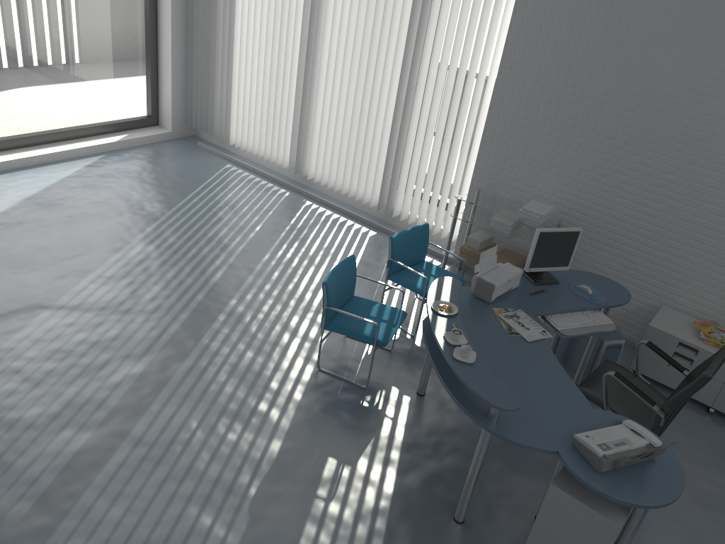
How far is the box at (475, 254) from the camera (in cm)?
570.4
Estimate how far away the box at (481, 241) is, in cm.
565.0
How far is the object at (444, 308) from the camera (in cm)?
369.6
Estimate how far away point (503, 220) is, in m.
5.439
